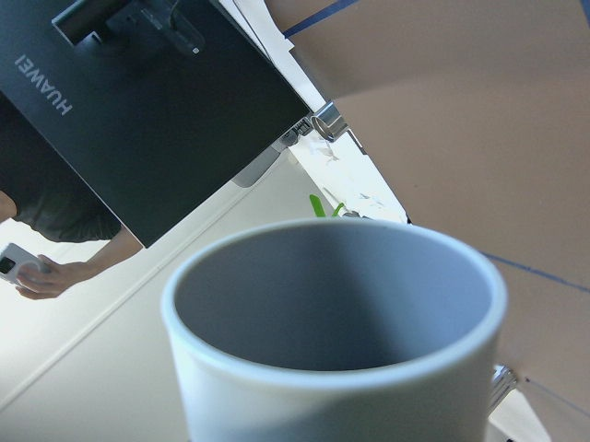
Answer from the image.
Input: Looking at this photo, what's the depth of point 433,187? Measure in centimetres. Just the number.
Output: 59.7
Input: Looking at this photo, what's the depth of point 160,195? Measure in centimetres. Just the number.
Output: 59.0
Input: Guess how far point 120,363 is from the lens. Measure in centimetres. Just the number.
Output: 239.5
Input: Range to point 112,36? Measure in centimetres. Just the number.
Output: 61.5
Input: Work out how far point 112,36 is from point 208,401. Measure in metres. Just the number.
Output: 0.653
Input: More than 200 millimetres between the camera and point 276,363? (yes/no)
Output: No.
